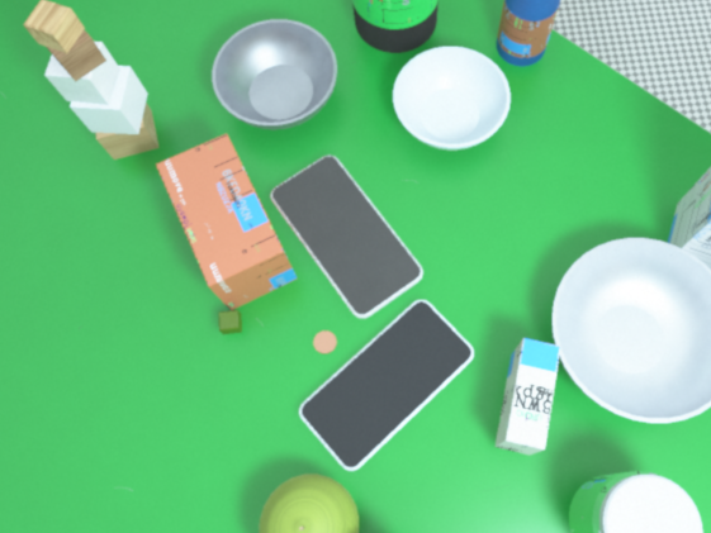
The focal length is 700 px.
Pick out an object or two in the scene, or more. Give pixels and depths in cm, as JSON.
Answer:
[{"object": "bowl", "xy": [275, 74], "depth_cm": 71.2}, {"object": "cube", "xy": [118, 109], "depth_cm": 61.2}, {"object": "phone", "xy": [346, 236], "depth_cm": 64.6}, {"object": "coin", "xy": [325, 342], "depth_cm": 62.2}]

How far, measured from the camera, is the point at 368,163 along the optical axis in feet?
2.220

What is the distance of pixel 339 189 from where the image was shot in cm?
66.1

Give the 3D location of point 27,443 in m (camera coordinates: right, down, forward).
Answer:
(-0.276, 0.149, 0.616)

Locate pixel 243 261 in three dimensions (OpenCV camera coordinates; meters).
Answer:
(-0.090, -0.004, 0.572)

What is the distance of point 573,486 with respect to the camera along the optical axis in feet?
1.872

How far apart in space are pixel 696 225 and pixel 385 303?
270 mm

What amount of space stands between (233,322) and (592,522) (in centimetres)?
33.0

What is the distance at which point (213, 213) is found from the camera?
58.7 cm

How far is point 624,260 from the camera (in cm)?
59.9

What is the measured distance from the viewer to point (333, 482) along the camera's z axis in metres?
0.543

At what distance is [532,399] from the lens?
0.526 metres

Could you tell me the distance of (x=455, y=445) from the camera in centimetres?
58.8
